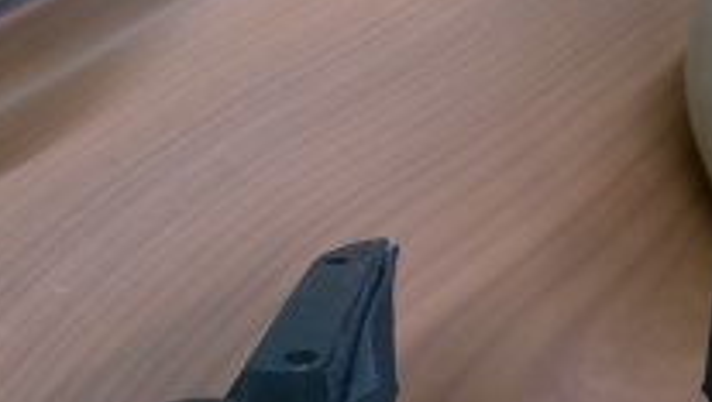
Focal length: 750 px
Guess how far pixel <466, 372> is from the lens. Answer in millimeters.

141 millimeters

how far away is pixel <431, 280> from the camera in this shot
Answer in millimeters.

147 millimeters

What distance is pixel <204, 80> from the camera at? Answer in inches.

6.2 inches

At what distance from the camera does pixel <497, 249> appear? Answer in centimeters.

15.0 centimeters

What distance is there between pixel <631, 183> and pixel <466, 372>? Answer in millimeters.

56 millimeters

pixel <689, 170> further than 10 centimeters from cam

Yes

